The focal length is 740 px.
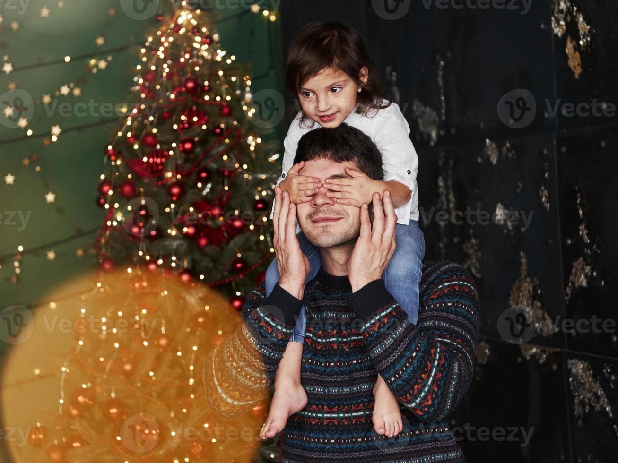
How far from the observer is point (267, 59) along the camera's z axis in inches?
228

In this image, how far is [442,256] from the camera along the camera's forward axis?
3493 mm

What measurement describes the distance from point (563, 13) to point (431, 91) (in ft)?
3.32

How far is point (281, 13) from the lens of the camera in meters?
5.49

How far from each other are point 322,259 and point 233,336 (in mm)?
349

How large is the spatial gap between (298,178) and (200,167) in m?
2.01

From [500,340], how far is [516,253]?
1.31ft

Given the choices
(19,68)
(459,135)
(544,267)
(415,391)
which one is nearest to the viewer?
(415,391)

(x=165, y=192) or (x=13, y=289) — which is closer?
(x=165, y=192)

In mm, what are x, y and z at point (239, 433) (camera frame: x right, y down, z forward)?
(-352, 1016, 3696)

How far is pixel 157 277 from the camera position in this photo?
3.72 m

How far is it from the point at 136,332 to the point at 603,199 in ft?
7.55

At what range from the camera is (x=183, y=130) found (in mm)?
3828

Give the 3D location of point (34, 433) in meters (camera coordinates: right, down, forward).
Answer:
(-1.52, 1.12, 4.05)

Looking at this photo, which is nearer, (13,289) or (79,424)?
(79,424)

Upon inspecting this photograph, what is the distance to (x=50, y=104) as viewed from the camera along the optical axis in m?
5.01

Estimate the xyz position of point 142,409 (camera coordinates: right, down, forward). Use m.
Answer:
(-0.83, 0.88, 3.63)

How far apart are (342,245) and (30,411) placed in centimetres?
382

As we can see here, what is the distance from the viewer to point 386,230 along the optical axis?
1.79 m

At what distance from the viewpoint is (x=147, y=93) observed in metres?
3.88

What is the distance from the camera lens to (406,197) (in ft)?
6.85

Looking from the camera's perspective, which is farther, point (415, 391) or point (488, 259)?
point (488, 259)

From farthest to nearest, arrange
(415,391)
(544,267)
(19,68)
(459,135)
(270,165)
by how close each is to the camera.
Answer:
(19,68) > (270,165) > (459,135) > (544,267) > (415,391)
